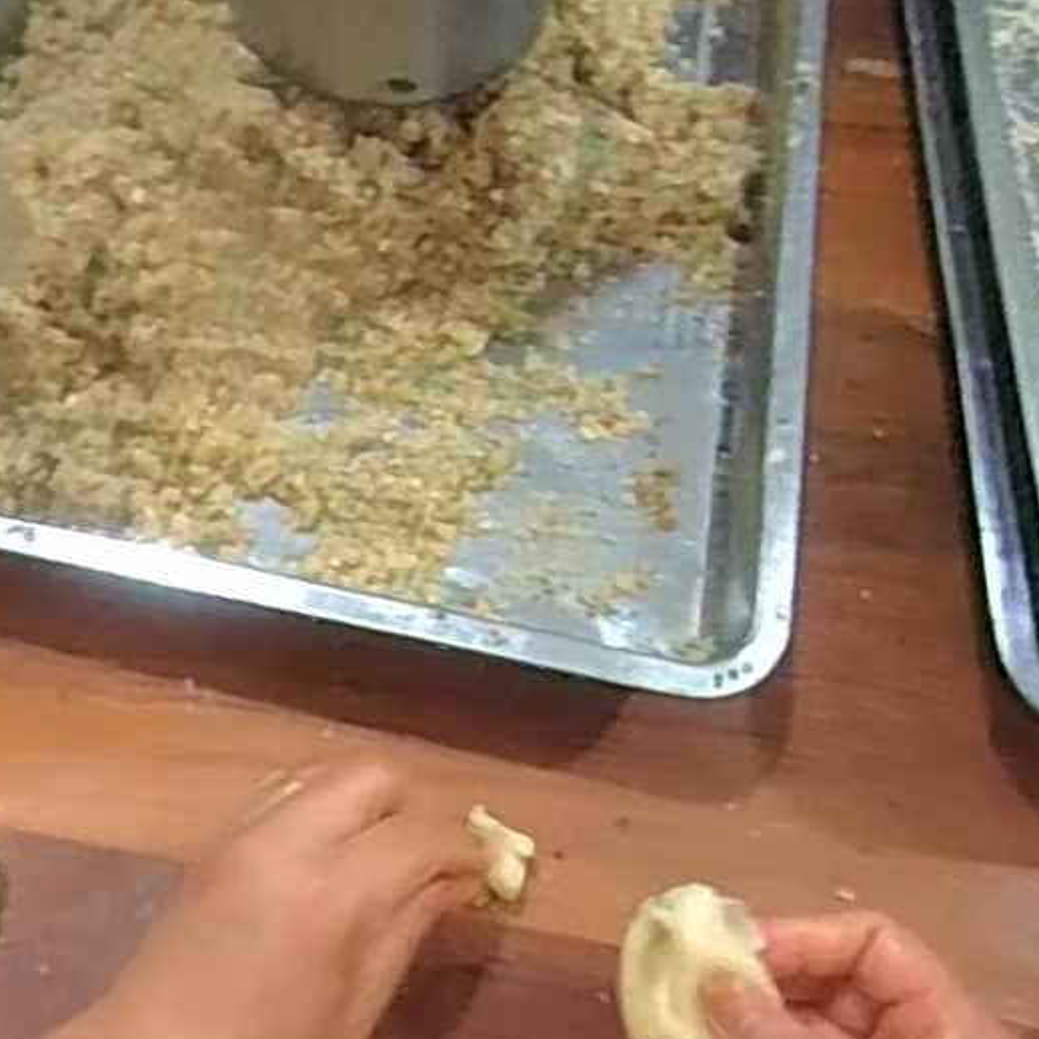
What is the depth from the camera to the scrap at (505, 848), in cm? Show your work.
Edges: (479, 804), (511, 903)
True size across the line of sight ≈ 3.6 cm
Size in the image = √((511 − 479)² + (903 − 804)²) = 104 px
Focal length ≈ 1240 px
Distance = focal length × true size ÷ size in the image = 1240 × 3.6 ÷ 104 = 42.9 cm
